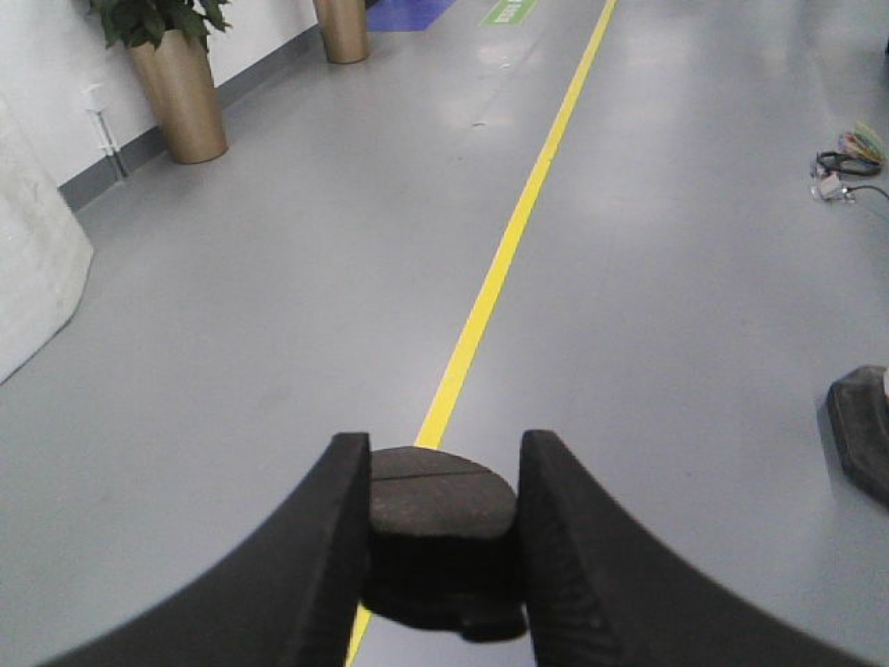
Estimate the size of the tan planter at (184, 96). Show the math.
Actual size: about 48.3 cm
Endpoints: (162, 39), (209, 158)
Size in pixels = sqrt((209 - 162)^2 + (158 - 39)^2) = 128 px
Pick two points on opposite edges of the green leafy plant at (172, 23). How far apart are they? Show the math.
Actual size: about 45.6 cm
Endpoints: (102, 23), (227, 23)
Size in pixels = 227 - 102 = 125 px
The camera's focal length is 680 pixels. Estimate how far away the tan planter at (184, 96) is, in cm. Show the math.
Distance from the camera = focal length * actual size / size in pixels = 680 * 48.3 / 128 = 256.6 cm
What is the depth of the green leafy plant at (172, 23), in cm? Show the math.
Distance from the camera = focal length * actual size / size in pixels = 680 * 45.6 / 125 = 248.1 cm
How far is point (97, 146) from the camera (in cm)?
265.9
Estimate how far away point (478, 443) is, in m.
1.312
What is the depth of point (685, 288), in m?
1.867
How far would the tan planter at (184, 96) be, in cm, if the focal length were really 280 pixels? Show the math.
Distance from the camera = focal length * actual size / size in pixels = 280 * 48.3 / 128 = 105.7 cm
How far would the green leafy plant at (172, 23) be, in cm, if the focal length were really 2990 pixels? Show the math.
Distance from the camera = focal length * actual size / size in pixels = 2990 * 45.6 / 125 = 1090.8 cm
